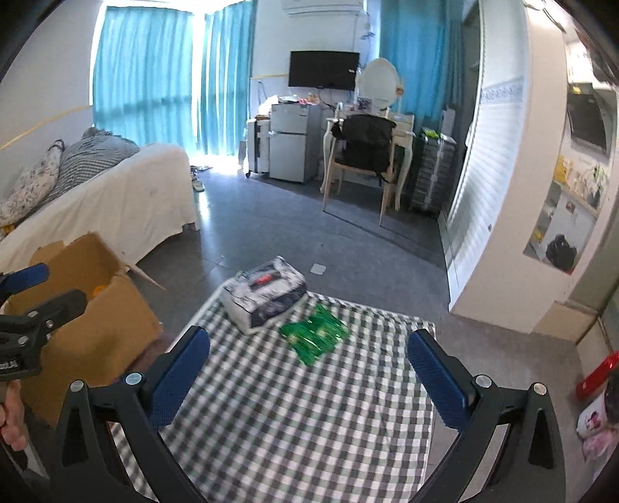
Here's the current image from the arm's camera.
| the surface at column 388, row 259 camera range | 1.38 metres. |
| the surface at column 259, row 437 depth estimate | 0.21 metres. |
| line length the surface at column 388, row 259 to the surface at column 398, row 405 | 1.20 metres. |
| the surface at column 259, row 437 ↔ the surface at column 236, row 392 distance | 0.07 metres. |
